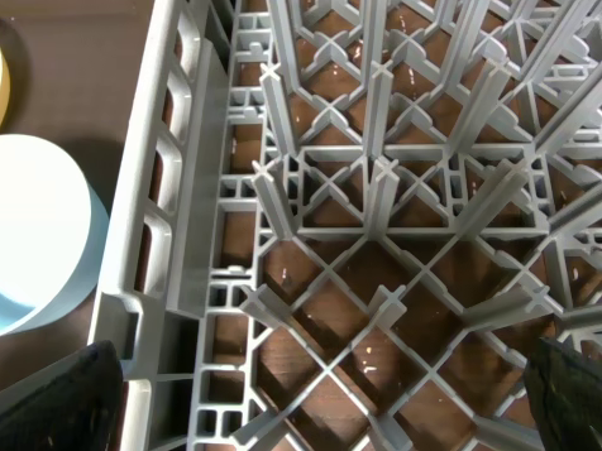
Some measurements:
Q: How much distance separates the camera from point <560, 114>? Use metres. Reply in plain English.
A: In this image, the depth of point <560, 114> is roughly 0.222 meters.
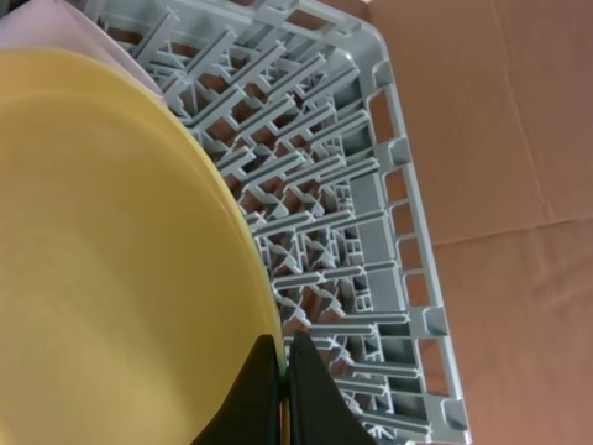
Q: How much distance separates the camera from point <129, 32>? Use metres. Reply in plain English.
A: In this image, the depth of point <129, 32> is roughly 0.351 meters.
